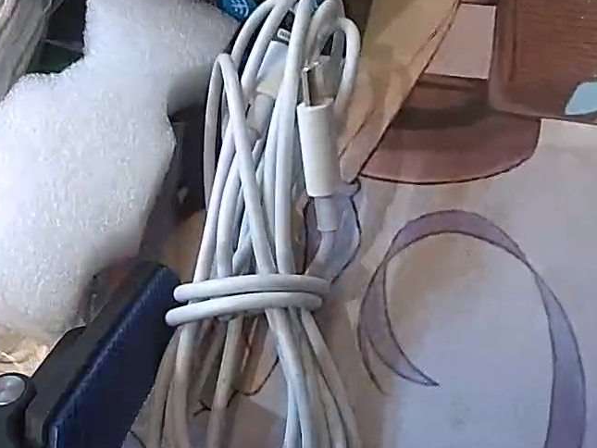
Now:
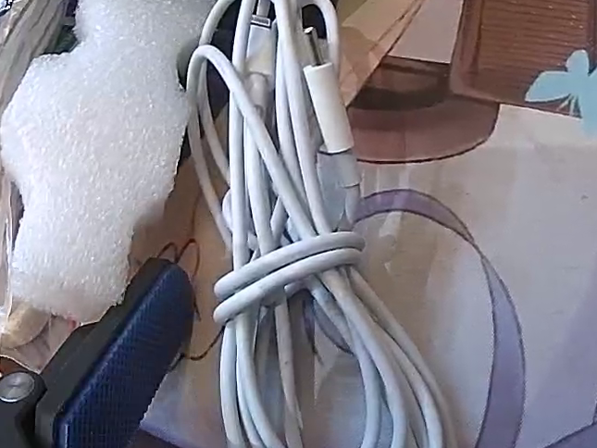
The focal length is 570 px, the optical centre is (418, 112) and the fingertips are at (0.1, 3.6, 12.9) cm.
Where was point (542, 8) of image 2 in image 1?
[574, 19]
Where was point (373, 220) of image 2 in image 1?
[423, 243]
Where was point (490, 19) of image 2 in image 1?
[523, 32]
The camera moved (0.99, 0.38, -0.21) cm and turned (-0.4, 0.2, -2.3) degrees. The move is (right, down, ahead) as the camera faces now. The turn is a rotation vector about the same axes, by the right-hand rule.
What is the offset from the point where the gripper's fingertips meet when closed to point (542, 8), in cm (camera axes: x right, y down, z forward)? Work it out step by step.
In image 1: (574, 19)
Lens distortion: small
Corrected for the turn = (574, 19) rotated by (0.4, -0.2, 2.3) degrees = (576, 21)
Disparity in x = 576 − 542 = 34 px
Pixels from centre = 576 − 418 = 158 px
Depth = (focal length × move right − pixels from centre × move ahead) ÷ disparity = (570 × 0.99 − 158 × (-0.21)) ÷ 34 = (564.3 − (-33.18)) ÷ 34 = 597.48 ÷ 34 = 17.6 cm
Right of the camera ≈ 4.0 cm
Down from the camera ≈ -3.3 cm
Offset = (right, down, depth) − fingertips = (4.0, -3.3, 17.6) − (0.1, 3.6, 12.9) = (3.9, -6.9, 4.7) cm
Between the fingers? no
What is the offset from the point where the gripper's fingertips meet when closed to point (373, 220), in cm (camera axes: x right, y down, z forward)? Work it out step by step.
In image 1: (423, 243)
Lens distortion: small
Corrected for the turn = (423, 243) rotated by (0.4, -0.2, 2.3) degrees = (416, 239)
Disparity in x = 416 − 373 = 43 px
Pixels from centre = 416 − 418 = -2 px
Depth = (focal length × move right − pixels from centre × move ahead) ÷ disparity = (570 × 0.99 − (-2) × (-0.21)) ÷ 43 = (564.3 − 0.42) ÷ 43 = 563.88 ÷ 43 = 13.1 cm
Right of the camera = (x − centre x) × depth ÷ focal length = (373 − 418) × 13.1 ÷ 570 = -1.0 cm
Down from the camera = (y − centre y) × depth ÷ focal length = (220 − 112) × 13.1 ÷ 570 = 2.5 cm
Offset = (right, down, depth) − fingertips = (-1.0, 2.5, 13.1) − (0.1, 3.6, 12.9) = (-1.1, -1.1, 0.2) cm
Between the fingers? maybe
